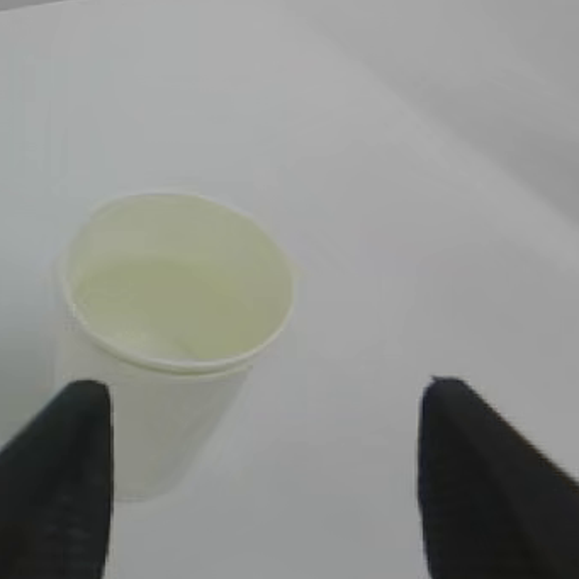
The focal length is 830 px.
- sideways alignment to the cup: 3cm to the left
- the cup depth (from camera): 29cm
